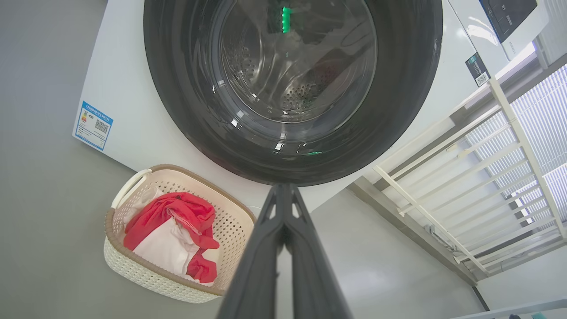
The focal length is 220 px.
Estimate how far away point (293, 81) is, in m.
0.431
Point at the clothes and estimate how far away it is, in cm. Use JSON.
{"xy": [177, 217], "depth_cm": 40.3}
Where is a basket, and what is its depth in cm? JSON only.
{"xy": [150, 277], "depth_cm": 33.5}
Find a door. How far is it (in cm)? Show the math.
Location: (177, 88)
Opposite edges: (158, 93), (427, 93)
Size in pixels = 427 − 158 = 269 px
True size ≈ 47.3 cm
Depth = focal length × true size / size in pixels = 220 × 47.3 / 269 = 38.7 cm
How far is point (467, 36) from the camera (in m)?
0.353
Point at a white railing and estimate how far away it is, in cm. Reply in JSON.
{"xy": [487, 177], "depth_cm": 157.2}
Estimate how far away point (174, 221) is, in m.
0.436
